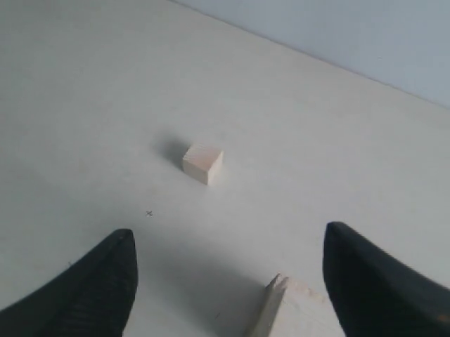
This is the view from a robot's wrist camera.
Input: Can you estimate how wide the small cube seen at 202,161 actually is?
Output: ~5.1 cm.
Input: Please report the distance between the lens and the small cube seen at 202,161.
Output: ~43.8 cm.
